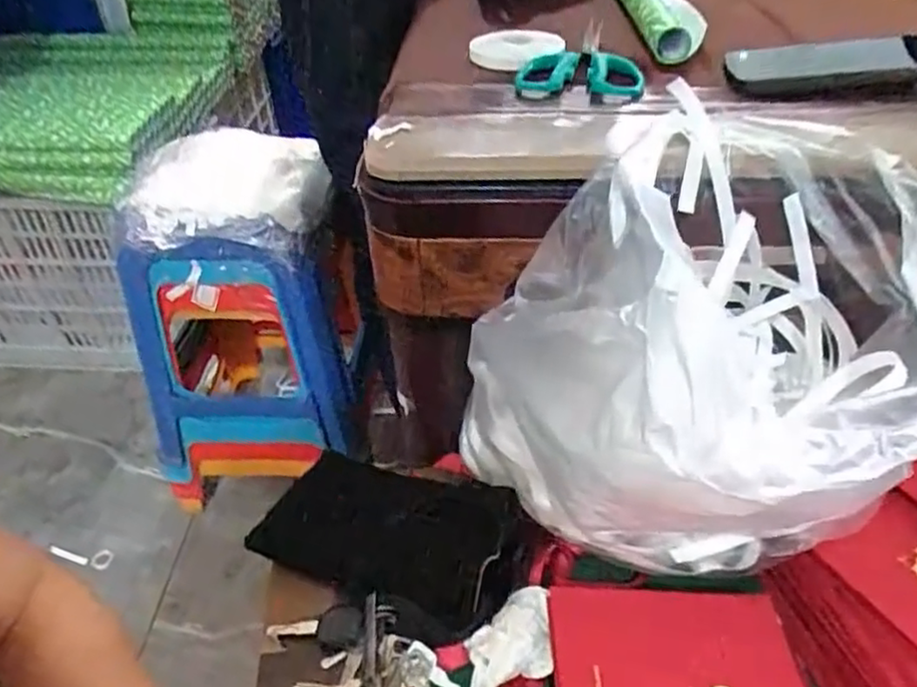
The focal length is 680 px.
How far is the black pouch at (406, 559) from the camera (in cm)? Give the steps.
Edges: (296, 479), (508, 596)
Physical span ≈ 17.6 cm
Span in the image = √((508 - 296)² + (596 - 479)²) = 242 px
Distance from the camera = focal length · physical span / span in the image = 680 · 17.6 / 242 = 49.5 cm
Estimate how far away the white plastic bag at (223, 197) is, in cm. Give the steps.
Edges: (117, 203), (328, 208)
Physical span ≈ 30.8 cm
Span in the image = √((328 - 117)² + (208 - 203)²) = 211 px
Distance from the camera = focal length · physical span / span in the image = 680 · 30.8 / 211 = 99.3 cm
